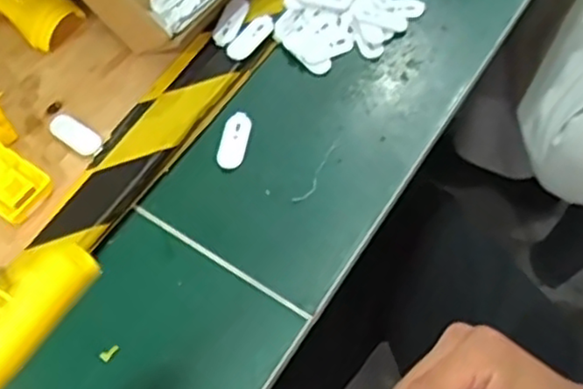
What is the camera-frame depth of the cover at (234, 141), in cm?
53.7
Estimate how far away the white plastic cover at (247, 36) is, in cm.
56.3
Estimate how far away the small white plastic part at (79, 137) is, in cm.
52.6
